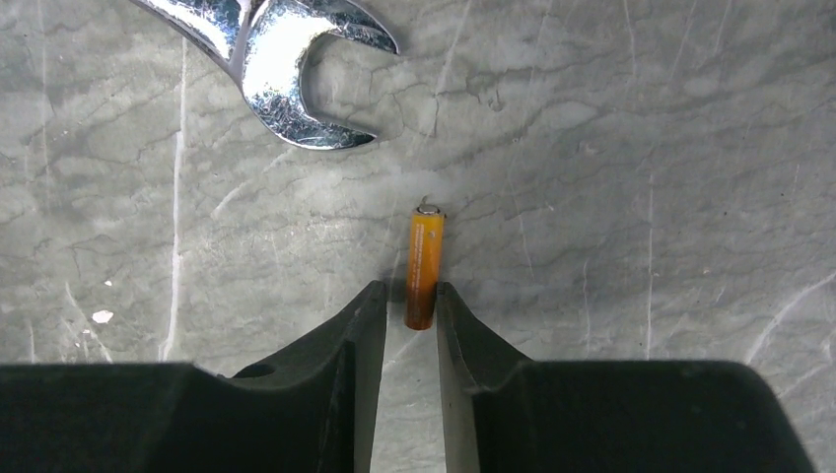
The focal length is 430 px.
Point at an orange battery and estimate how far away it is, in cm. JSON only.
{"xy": [428, 217], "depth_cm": 13.7}
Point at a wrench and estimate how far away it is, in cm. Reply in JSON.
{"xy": [256, 34], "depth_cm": 11.4}
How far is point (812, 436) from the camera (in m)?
0.179
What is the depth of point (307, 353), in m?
0.082
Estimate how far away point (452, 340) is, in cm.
9.0
